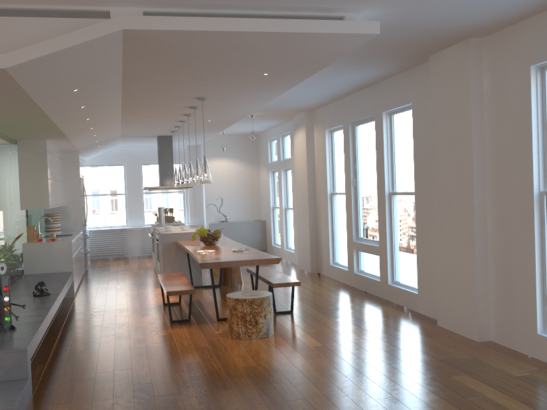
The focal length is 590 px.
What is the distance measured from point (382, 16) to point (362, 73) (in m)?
2.23

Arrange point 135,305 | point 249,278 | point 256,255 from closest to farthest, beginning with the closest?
point 256,255 < point 135,305 < point 249,278

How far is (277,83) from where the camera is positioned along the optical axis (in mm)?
6044

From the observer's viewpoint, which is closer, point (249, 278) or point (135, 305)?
point (135, 305)

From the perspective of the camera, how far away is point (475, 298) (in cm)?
537

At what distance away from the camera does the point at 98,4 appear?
3.84m

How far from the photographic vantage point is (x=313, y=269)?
9934 mm

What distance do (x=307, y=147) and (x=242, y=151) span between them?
3927 millimetres

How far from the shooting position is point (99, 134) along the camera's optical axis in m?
9.16

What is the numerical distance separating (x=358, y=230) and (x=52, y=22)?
5.48 metres

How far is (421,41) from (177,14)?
236 cm

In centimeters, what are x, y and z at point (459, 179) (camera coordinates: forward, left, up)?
(554, -172, 24)

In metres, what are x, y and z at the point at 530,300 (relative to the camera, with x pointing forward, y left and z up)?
(4.85, -2.07, -0.77)

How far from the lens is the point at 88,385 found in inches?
175

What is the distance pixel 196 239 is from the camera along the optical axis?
29.6ft

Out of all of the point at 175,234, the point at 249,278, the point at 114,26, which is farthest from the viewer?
the point at 249,278

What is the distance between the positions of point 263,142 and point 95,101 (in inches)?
291

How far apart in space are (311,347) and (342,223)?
3.86 meters

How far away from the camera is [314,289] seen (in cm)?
833

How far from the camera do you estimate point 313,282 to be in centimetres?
891

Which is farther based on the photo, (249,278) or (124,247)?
(124,247)

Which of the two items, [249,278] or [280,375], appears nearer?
[280,375]

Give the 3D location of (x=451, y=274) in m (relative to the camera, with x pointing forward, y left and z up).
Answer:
(5.74, -1.70, -0.67)
